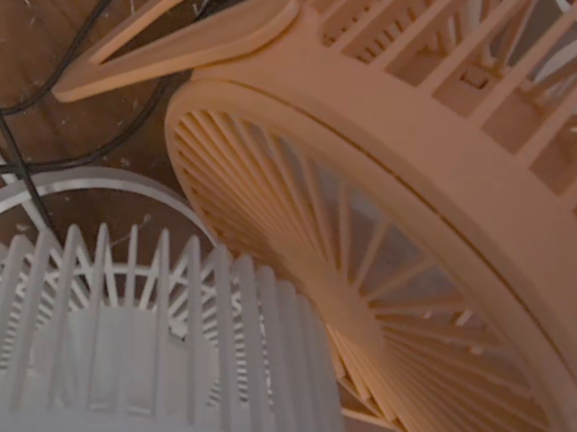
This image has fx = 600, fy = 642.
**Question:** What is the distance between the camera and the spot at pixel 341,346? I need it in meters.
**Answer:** approx. 0.199 m

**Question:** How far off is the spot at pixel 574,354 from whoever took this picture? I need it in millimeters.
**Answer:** approx. 128 mm

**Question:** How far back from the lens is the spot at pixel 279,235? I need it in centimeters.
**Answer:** approx. 16.8 cm

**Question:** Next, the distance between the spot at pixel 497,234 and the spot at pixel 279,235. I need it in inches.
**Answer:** approx. 2.3 in

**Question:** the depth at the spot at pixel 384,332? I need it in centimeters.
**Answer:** approx. 16.7 cm

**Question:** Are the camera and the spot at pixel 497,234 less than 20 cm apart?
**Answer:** yes

